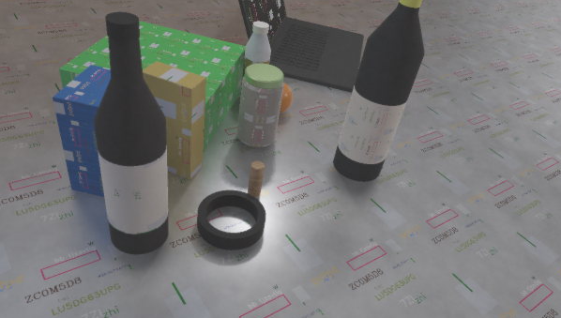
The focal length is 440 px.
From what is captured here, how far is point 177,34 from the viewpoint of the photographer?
2.976 feet

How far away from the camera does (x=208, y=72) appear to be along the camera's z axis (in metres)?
0.80

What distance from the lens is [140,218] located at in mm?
546

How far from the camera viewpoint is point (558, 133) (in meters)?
1.03

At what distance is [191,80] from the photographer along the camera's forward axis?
0.63 meters

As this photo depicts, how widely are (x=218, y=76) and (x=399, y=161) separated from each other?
37.1 centimetres

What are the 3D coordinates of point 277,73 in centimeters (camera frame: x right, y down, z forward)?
(-0.5, -14.3, 75.4)

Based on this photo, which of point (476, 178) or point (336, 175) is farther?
point (476, 178)

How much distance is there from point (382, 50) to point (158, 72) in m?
0.32

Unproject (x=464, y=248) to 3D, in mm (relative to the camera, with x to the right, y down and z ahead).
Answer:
(288, 139, 682)

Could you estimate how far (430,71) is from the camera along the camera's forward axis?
1194mm

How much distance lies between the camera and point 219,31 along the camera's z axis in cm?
119.1

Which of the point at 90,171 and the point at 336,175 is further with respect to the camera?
the point at 336,175

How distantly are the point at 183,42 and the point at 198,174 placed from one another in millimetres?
300

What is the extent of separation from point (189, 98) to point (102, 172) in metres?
0.17

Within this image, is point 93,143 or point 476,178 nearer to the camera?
point 93,143

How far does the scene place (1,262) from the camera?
548mm
